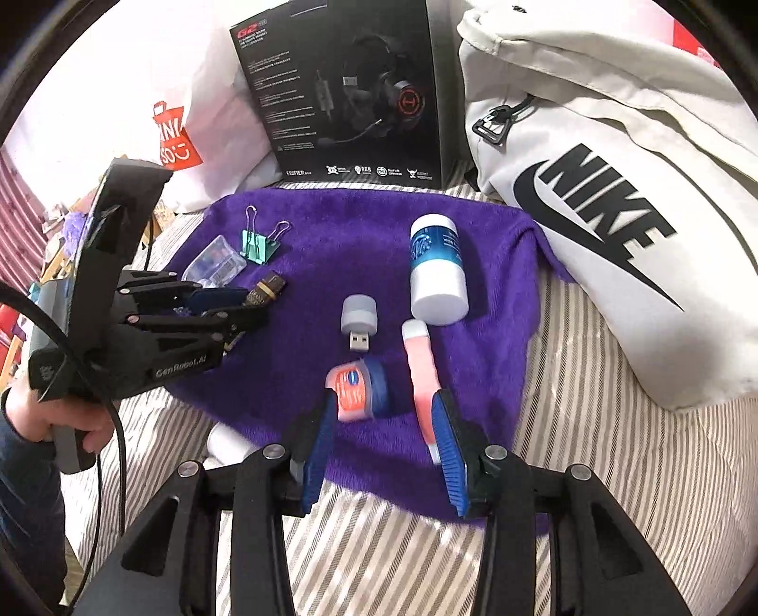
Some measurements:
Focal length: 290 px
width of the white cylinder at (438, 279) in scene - 0.032 meters.
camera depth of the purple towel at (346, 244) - 0.248 meters.
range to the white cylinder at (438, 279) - 0.170 meters.
